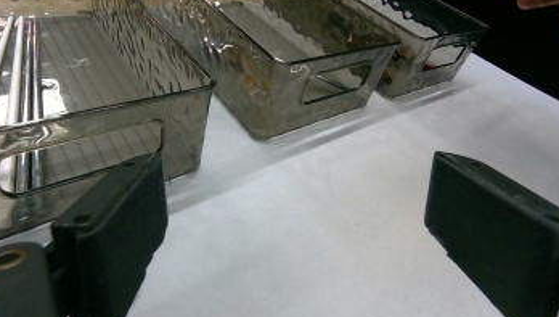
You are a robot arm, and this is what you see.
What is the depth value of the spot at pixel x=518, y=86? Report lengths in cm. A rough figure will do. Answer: 52 centimetres.
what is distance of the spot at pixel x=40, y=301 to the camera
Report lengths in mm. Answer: 49 millimetres.
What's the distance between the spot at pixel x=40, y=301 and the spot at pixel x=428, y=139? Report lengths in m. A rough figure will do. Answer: 0.36 metres.
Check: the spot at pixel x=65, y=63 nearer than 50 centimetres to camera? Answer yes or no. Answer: Yes.
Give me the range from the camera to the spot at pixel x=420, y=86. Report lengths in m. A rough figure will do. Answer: 0.42 metres.
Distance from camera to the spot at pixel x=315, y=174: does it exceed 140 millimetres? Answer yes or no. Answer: Yes.
